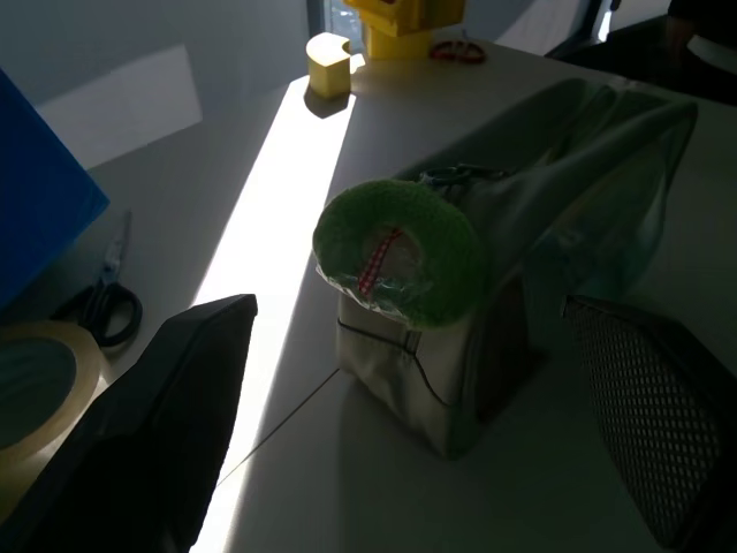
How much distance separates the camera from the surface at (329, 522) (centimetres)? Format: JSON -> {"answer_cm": 24.9}
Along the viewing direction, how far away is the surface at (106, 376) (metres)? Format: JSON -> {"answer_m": 0.287}
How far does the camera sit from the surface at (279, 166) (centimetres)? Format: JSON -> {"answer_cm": 51.7}
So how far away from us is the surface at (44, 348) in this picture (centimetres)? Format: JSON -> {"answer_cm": 29.0}
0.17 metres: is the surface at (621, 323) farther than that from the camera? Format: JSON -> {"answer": false}
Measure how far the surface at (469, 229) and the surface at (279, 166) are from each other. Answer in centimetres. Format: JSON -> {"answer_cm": 38.1}
